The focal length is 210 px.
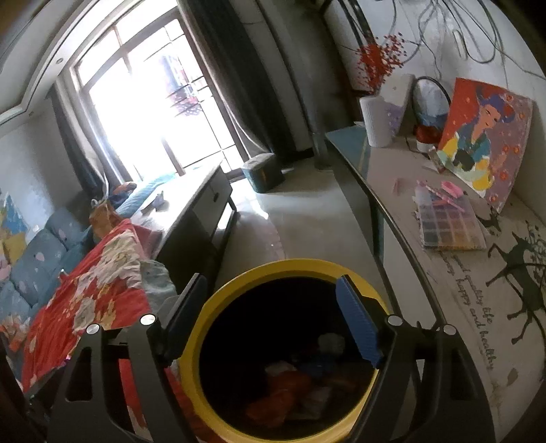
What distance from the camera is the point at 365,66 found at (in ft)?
1.887

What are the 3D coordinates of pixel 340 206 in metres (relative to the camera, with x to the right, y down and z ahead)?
(0.417, -0.107, 1.212)

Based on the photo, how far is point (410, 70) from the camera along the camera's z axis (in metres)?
0.516

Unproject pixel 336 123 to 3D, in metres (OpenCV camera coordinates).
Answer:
(0.502, -0.786, 1.435)

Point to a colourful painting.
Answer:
[485,136]

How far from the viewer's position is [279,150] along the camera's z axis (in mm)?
1832

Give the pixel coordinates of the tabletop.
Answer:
[478, 272]

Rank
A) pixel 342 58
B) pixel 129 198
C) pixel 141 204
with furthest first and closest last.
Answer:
pixel 129 198, pixel 141 204, pixel 342 58

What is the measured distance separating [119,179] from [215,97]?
1641 millimetres

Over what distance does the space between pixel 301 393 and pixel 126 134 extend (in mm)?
2926

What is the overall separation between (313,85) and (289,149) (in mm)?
708

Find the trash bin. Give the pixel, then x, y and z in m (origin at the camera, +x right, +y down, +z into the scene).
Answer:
(290, 354), at (0.039, 0.265, 0.364)

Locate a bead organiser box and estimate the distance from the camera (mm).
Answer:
(450, 226), 289 mm

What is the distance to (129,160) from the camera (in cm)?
221.4

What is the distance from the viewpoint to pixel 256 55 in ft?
4.431

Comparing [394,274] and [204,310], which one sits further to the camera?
[394,274]

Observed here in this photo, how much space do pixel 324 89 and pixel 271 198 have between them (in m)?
0.947

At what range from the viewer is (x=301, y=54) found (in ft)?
3.593

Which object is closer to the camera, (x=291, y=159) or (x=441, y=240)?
(x=441, y=240)

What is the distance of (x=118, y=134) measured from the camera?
1.981 meters

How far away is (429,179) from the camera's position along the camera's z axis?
438mm
